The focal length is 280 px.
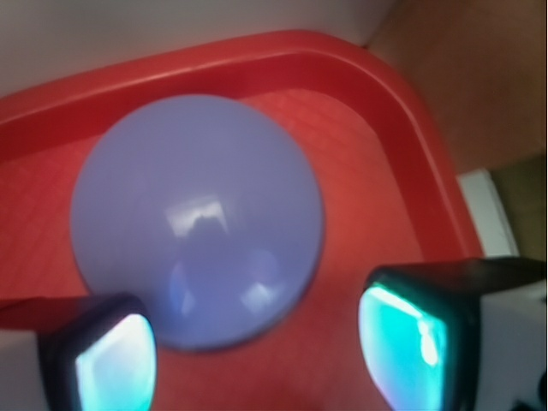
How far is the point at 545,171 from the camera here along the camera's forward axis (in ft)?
0.35

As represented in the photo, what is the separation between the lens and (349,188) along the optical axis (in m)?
0.11

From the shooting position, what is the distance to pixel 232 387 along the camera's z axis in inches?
3.91

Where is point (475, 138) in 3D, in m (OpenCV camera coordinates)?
(0.074, -0.025, 0.092)

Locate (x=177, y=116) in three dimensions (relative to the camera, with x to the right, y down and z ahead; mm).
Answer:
(-23, -26, 78)

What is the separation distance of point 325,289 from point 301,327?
0.02 metres

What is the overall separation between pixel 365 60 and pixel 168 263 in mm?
101

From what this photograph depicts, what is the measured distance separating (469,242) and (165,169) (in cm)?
10.7

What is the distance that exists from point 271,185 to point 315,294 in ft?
0.17

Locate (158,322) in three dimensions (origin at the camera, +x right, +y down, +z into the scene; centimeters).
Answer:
(-2.6, 2.8, 7.0)

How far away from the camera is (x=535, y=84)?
68 millimetres

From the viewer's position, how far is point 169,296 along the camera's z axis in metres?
0.07

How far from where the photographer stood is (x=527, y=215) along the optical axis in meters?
0.12

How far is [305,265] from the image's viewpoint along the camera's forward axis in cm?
7.7

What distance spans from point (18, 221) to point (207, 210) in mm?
82

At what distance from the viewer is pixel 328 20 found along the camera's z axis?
0.10 meters

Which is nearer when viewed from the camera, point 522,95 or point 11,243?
point 522,95

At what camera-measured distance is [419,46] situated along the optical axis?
0.10 metres

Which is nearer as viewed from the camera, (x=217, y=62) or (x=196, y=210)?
(x=196, y=210)

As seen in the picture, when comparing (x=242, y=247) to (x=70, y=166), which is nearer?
(x=242, y=247)
